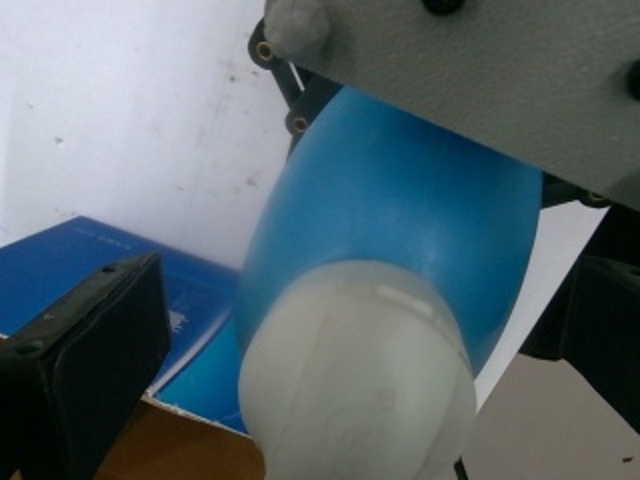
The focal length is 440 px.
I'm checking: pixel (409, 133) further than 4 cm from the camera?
Yes.
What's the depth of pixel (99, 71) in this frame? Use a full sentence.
In this image, the depth of pixel (99, 71) is roughly 31.9 cm.
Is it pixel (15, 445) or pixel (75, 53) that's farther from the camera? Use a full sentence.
As for pixel (15, 445) and pixel (75, 53), the farther away is pixel (75, 53).
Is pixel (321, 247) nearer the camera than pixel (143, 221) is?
Yes.
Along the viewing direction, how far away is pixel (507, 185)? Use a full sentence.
From the lens, pixel (507, 185) is about 7.2 cm away.
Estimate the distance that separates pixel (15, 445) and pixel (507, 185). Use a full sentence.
The direct distance between pixel (15, 445) and pixel (507, 185) works out to 9.2 cm.
